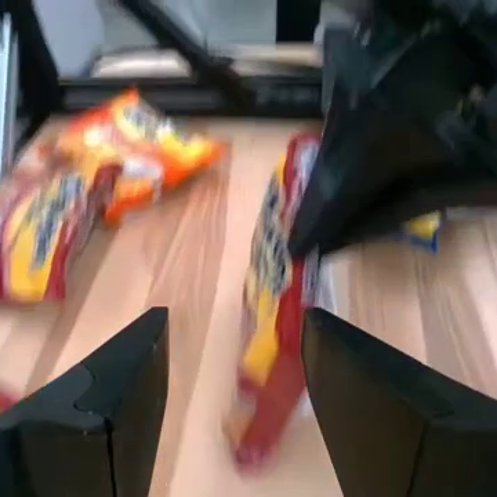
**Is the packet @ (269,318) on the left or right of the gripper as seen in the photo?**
Right.

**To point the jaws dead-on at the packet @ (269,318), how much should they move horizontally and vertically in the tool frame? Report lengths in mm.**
Right by 17 mm / down by 27 mm.

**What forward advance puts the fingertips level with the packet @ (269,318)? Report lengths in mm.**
53 mm.

